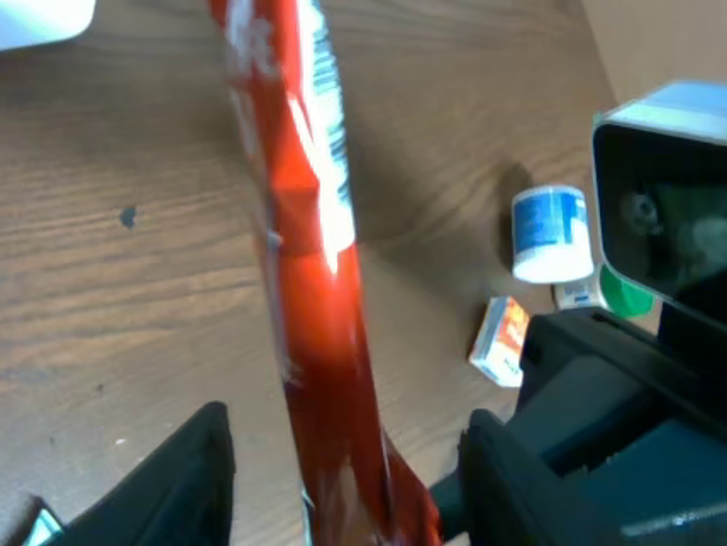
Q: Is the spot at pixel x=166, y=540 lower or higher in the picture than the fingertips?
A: Lower.
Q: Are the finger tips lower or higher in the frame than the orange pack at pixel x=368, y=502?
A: Higher.
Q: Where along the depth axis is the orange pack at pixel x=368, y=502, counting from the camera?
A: 3.8in.
